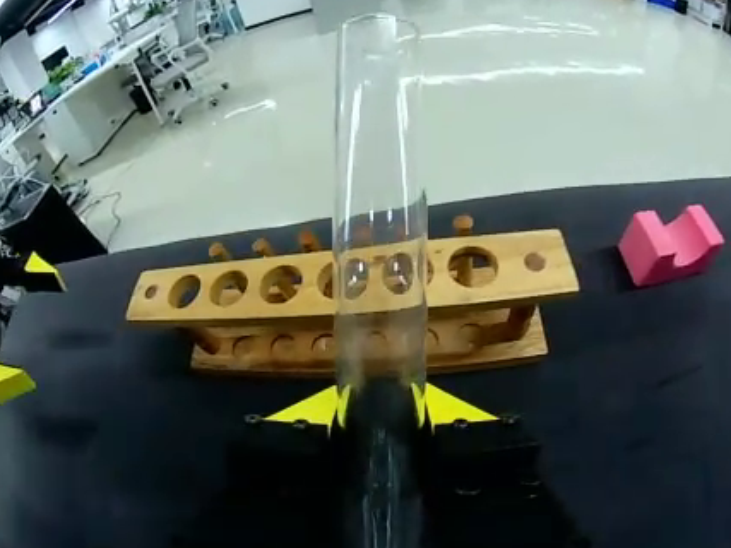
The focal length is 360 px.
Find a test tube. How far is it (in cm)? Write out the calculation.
Position in the image: (382, 192)
Opposite edges: (334, 327), (425, 327)
Apparent size = 425 - 334 = 91 px
True size ≈ 2.7 cm
Depth = focal length · true size / apparent size = 360 · 2.7 / 91 = 10.7 cm
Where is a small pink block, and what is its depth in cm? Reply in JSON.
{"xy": [659, 252], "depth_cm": 19.5}
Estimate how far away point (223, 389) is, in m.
0.219
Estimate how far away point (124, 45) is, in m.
2.663
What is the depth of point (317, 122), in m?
1.966
